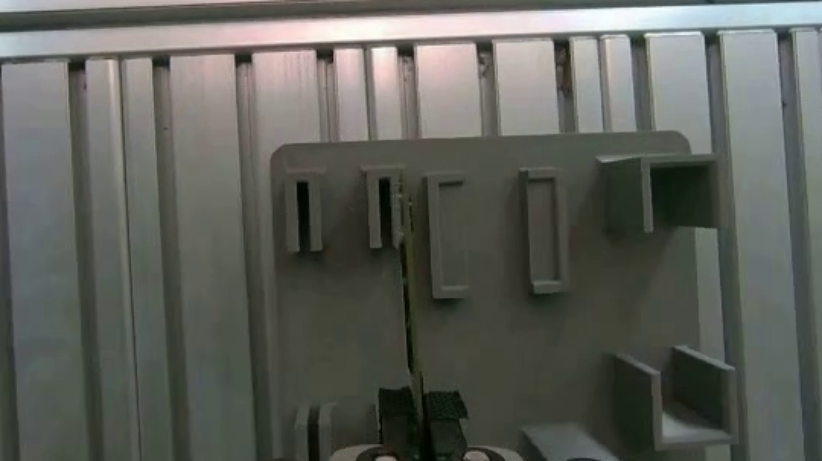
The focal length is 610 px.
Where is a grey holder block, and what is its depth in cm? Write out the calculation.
Location: (691, 413)
Edges: (614, 398), (734, 398)
Apparent size = 734 - 614 = 120 px
True size ~ 5.0 cm
Distance from the camera = focal length * true size / apparent size = 610 * 5.0 / 120 = 25.4 cm
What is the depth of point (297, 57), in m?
0.296
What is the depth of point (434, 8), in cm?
30.5
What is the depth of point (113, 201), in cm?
28.9
